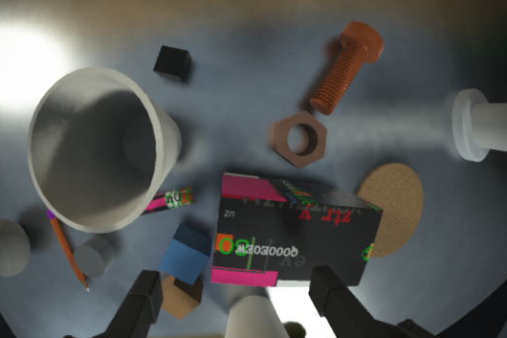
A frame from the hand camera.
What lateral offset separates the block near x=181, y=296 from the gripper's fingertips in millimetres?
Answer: 42 millimeters to the left.
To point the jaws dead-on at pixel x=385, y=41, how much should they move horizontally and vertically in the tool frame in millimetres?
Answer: 156 millimeters to the right, 179 millimeters up.
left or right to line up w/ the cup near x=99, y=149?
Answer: Left.
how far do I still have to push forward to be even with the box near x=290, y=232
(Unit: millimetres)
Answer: 19 millimeters.
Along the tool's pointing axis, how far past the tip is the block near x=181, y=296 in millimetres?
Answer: 63 millimeters.
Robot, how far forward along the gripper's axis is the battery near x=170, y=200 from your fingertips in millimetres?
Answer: 79 millimeters.
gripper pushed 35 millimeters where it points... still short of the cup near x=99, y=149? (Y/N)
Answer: Y.
